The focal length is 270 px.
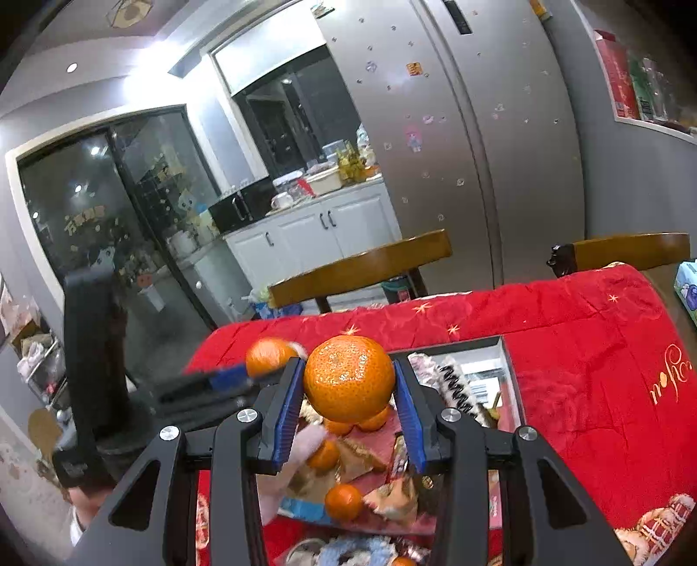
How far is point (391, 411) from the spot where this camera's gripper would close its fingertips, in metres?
0.185

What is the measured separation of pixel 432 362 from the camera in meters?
0.270

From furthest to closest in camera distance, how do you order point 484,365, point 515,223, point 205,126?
point 205,126
point 515,223
point 484,365

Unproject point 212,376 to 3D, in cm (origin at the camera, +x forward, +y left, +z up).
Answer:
(18.1, 10.3, -6.2)

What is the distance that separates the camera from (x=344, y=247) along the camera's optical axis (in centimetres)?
169.9

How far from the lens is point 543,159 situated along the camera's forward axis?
742mm

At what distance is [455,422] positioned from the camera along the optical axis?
0.070 metres

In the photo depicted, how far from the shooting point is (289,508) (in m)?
0.215

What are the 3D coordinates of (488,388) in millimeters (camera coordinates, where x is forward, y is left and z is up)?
(255, -155, -103)

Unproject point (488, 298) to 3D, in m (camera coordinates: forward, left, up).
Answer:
(0.377, -0.220, -0.004)

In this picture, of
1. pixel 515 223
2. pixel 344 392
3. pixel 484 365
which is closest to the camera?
pixel 344 392

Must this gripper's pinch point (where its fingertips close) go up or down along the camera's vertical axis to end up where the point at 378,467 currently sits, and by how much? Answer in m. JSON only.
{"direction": "down", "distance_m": 0.132}

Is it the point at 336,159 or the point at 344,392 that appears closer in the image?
the point at 344,392

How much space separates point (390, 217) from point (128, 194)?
172.8 cm

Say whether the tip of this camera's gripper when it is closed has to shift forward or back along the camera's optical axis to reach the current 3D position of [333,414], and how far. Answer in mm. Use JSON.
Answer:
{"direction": "back", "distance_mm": 31}

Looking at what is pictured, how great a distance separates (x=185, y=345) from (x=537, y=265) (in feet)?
7.082

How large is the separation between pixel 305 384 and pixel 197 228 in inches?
83.77

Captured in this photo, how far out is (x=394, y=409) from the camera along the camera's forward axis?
0.281 metres

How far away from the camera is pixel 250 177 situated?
193.0 cm

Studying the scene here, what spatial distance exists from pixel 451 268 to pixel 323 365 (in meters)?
1.175

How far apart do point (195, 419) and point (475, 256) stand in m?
1.198

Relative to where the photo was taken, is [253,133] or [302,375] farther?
[253,133]

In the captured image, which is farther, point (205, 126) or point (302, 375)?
point (205, 126)

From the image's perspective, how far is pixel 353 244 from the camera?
1670 millimetres

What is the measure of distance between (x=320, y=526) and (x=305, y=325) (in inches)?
14.65

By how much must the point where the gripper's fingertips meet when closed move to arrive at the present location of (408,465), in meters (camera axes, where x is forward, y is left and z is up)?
(0.086, -0.057, -0.126)

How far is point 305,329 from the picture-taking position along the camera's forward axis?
1.621 feet
